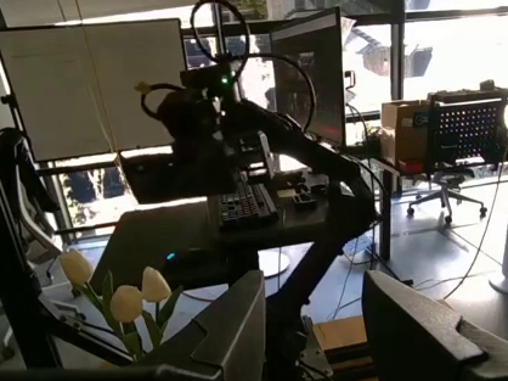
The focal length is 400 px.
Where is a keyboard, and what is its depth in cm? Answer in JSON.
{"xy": [248, 212], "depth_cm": 105.6}
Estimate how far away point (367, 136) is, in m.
2.737
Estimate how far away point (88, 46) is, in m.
2.726
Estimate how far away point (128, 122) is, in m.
2.917
